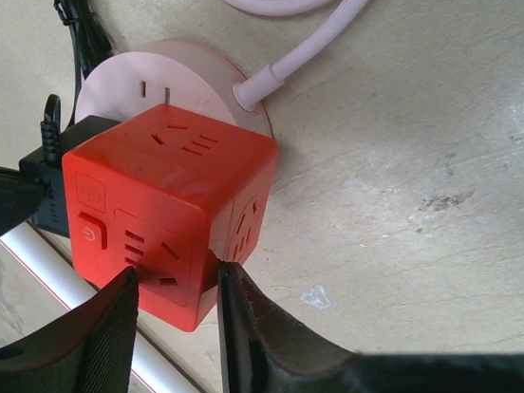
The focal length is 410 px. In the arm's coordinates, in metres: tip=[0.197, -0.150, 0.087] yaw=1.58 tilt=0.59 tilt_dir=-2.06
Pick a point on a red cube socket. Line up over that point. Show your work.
Red cube socket: at (168, 179)
Going straight down, the gripper lands at: (184, 271)
Offset right in the image ~ -0.006 m
Offset up in the image ~ 0.037 m
Image right, in the arm's axes = (cos(yaw), sin(yaw)) = (cos(1.58), sin(1.58)) = (-0.009, 1.000)
Image up, in the arm's axes = (-sin(yaw), cos(yaw)) = (-1.000, -0.009)
Move = offset right * image right + offset up * image up = -0.006 * (-0.009, 1.000) + 0.037 * (-1.000, -0.009) = (-0.037, -0.006) m
Target = tip + move = (0.197, -0.150) + (-0.037, -0.006) = (0.160, -0.156) m
Length of the move = sqrt((-0.037)**2 + (-0.006)**2) = 0.037 m
Lined up before moving (within 0.02 m)? 0.037 >= 0.02, so no
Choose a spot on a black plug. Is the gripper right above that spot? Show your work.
Black plug: at (39, 165)
Going straight down, the gripper lands at: (184, 271)
Offset right in the image ~ -0.066 m
Offset up in the image ~ 0.027 m
Image right, in the arm's axes = (cos(yaw), sin(yaw)) = (cos(1.58), sin(1.58)) = (-0.009, 1.000)
Image up, in the arm's axes = (-sin(yaw), cos(yaw)) = (-1.000, -0.009)
Move = offset right * image right + offset up * image up = -0.066 * (-0.009, 1.000) + 0.027 * (-1.000, -0.009) = (-0.026, -0.066) m
Target = tip + move = (0.197, -0.150) + (-0.026, -0.066) = (0.171, -0.216) m
Length of the move = sqrt((-0.026)**2 + (-0.066)**2) = 0.071 m
Lined up (within 0.02 m)? 0.071 >= 0.02, so no
